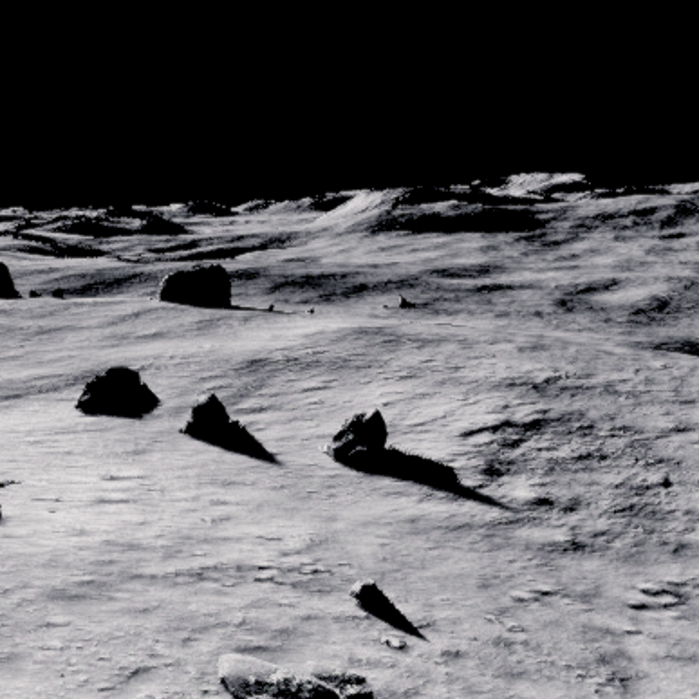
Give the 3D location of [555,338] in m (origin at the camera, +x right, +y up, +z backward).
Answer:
(21.97, 0.59, -67.55)

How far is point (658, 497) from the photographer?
2354cm

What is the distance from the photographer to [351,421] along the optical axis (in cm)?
2701

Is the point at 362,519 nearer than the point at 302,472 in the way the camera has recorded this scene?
Yes

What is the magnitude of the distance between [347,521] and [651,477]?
1432 centimetres

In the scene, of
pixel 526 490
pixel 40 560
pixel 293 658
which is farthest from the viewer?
pixel 526 490

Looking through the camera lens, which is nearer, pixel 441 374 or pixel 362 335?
pixel 441 374

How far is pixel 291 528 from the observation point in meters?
17.4

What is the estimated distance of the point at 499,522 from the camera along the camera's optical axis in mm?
20014

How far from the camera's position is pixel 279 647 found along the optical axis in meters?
10.4

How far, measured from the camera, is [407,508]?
20.5 meters

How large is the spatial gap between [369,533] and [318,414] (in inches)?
650

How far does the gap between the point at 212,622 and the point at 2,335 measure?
69279mm

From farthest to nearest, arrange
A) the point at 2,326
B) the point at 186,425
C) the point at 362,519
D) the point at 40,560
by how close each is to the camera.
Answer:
the point at 2,326 → the point at 186,425 → the point at 362,519 → the point at 40,560

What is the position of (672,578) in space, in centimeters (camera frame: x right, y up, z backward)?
(897, -656, -1694)

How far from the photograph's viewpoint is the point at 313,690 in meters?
8.84

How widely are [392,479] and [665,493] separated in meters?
10.5

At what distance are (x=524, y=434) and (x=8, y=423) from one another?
2957 centimetres

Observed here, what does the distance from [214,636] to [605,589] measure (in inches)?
431

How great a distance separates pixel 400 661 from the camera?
10704mm

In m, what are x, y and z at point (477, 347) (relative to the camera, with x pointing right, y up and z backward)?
(11.16, -0.26, -54.39)

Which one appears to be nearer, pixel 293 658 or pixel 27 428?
pixel 293 658

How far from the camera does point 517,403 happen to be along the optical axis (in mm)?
36063
